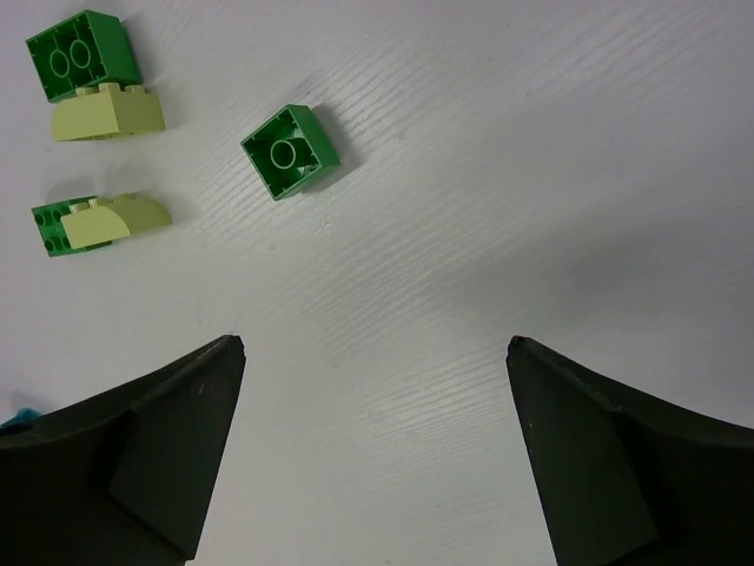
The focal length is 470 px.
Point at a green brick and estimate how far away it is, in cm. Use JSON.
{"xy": [85, 52], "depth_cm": 23.6}
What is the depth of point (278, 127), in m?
0.214
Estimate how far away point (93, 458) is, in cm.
7.3
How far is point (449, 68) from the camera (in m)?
0.196
